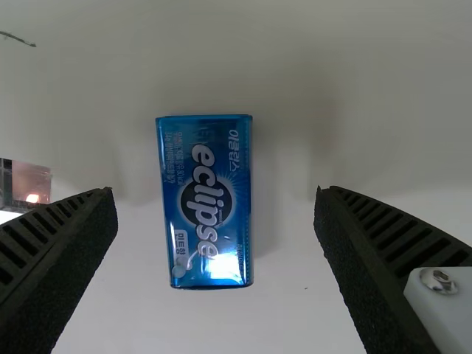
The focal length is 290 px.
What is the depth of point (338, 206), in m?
0.097
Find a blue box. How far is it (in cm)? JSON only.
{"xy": [203, 149], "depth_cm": 11.6}
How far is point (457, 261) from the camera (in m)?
0.071
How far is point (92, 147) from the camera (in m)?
0.139
